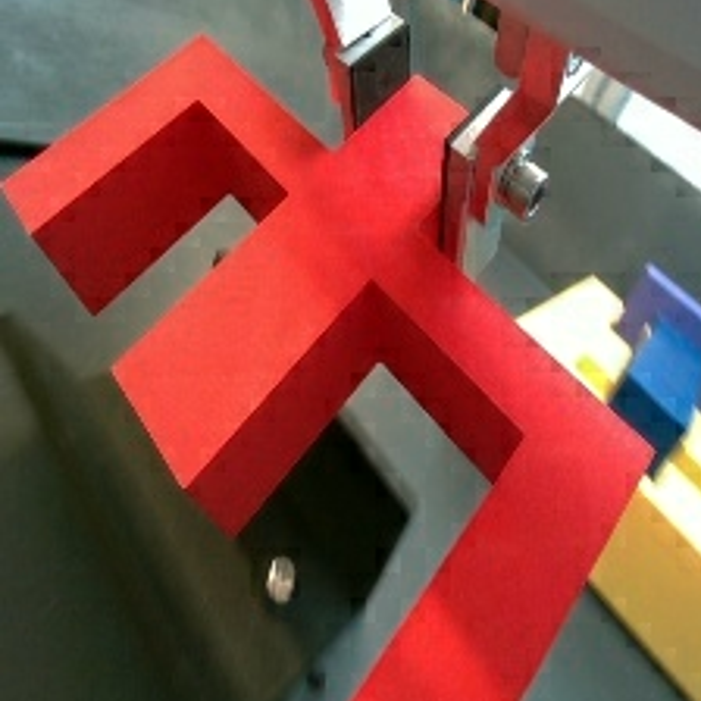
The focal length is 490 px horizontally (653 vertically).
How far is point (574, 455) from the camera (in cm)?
9.5
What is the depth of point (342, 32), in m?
0.124
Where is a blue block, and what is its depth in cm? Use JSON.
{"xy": [661, 389], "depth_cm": 25.5}
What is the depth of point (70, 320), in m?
0.218
